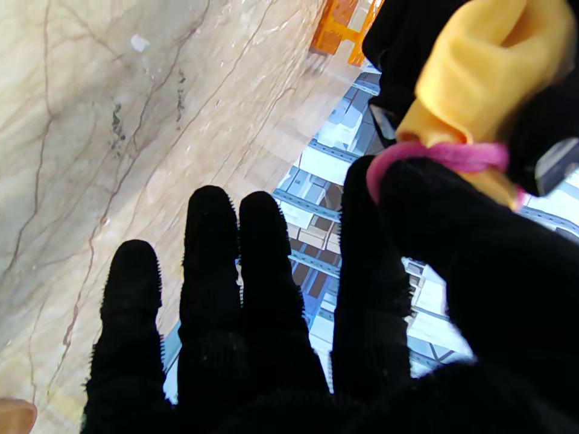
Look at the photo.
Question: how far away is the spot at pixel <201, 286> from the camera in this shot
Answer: Depth: 0.108 m.

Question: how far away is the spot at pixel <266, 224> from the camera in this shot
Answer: Depth: 0.126 m.

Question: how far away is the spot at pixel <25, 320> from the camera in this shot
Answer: Depth: 0.188 m.

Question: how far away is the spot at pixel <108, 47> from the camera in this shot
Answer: Depth: 0.151 m.

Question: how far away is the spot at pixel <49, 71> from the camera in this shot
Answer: Depth: 0.131 m.

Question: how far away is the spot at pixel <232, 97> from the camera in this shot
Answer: Depth: 0.287 m.

